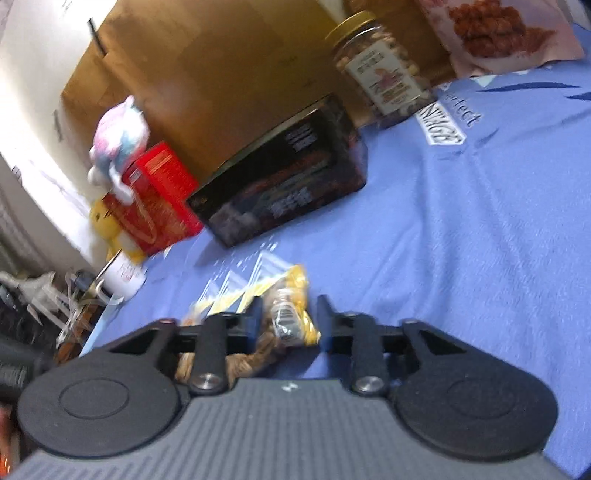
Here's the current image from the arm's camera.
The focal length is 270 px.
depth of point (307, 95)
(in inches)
16.5 inches
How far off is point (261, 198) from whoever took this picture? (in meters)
0.278 meters
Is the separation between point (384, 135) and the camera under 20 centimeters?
No
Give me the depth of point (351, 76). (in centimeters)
30.5 centimeters
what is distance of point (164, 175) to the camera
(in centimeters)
48.9 centimeters
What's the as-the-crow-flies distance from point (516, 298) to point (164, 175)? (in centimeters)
54.5 centimeters
